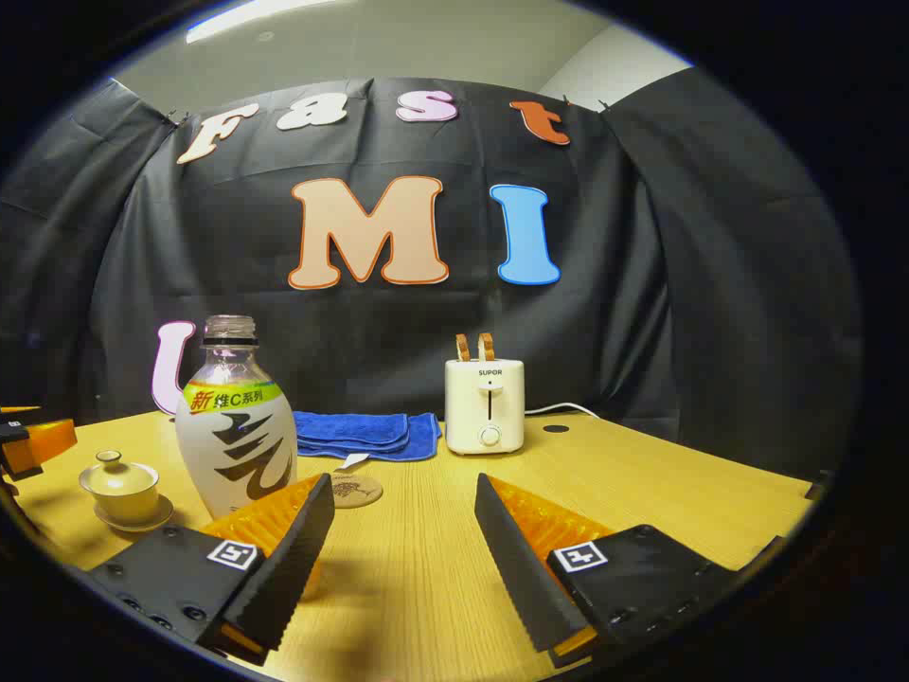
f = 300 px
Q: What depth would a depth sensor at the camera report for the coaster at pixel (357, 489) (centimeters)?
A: Seen from the camera, the coaster at pixel (357, 489) lies at a depth of 31.7 centimeters.
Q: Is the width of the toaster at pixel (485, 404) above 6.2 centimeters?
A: yep
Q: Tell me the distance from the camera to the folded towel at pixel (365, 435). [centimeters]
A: In this image, the depth of the folded towel at pixel (365, 435) is roughly 48.5 centimeters.
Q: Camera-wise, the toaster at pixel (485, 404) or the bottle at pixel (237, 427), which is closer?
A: For the toaster at pixel (485, 404) versus the bottle at pixel (237, 427), closer to the camera is the bottle.
